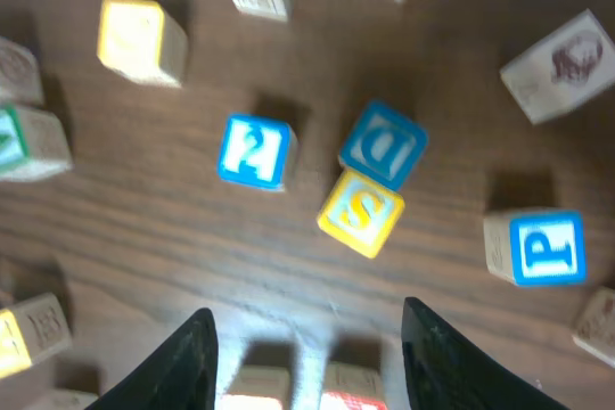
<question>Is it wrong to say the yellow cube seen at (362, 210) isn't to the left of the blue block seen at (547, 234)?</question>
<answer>yes</answer>
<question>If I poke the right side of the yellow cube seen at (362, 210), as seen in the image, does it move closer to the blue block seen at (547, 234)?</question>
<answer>no</answer>
